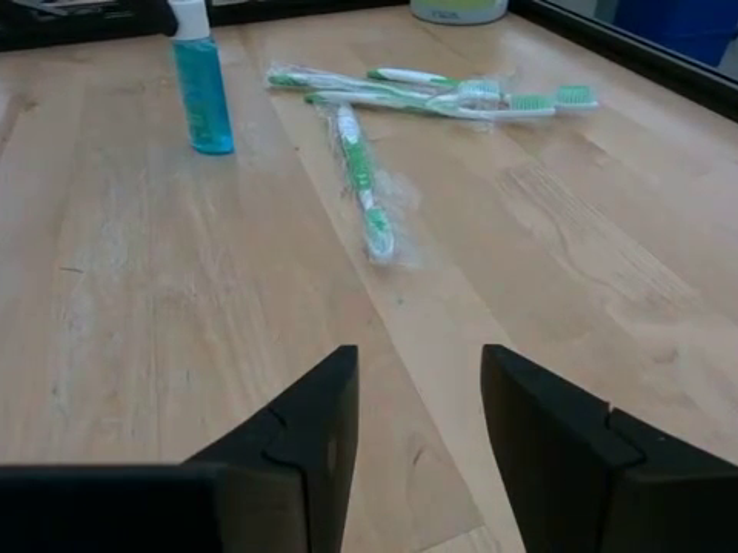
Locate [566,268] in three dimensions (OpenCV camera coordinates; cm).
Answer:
(9.5, -0.4, 23.9)

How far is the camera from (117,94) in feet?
1.319

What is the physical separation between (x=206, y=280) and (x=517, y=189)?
18.0cm

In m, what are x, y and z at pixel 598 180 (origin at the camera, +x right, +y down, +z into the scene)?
(0.137, -0.058, 0.296)

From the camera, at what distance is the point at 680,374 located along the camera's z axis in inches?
7.59

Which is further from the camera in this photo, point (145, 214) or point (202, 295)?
point (145, 214)

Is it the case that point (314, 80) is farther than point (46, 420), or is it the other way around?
point (314, 80)

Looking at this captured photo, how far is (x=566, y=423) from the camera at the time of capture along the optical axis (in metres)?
0.069

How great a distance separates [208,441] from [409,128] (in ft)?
0.831

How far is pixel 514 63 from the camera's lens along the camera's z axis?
1.438ft

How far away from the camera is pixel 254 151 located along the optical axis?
1.082 ft

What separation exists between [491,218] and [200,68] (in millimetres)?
190

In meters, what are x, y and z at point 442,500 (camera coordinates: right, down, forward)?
(0.023, 0.072, 0.159)

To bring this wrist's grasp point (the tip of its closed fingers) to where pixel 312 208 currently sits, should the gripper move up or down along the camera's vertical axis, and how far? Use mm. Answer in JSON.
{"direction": "up", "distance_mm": 57}

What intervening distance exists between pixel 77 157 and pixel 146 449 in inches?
9.33

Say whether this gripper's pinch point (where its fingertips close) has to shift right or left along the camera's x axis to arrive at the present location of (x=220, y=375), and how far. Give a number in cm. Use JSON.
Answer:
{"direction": "left", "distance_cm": 7.0}

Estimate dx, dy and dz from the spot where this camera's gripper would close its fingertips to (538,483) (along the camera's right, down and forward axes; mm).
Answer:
(16, 14, -32)

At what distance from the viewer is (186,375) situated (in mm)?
197

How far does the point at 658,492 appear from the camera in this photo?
0.050 meters

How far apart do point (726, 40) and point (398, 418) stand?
3.041m

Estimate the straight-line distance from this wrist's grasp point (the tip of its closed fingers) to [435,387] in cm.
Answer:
8.6

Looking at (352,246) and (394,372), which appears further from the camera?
(352,246)

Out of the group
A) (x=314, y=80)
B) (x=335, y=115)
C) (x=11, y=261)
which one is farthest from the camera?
(x=314, y=80)

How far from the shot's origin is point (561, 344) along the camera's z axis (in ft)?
0.672

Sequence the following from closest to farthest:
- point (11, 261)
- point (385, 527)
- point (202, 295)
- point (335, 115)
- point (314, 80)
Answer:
point (385, 527) < point (202, 295) < point (11, 261) < point (335, 115) < point (314, 80)

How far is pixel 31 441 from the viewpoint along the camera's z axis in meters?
0.177

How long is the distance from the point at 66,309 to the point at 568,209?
0.258 meters
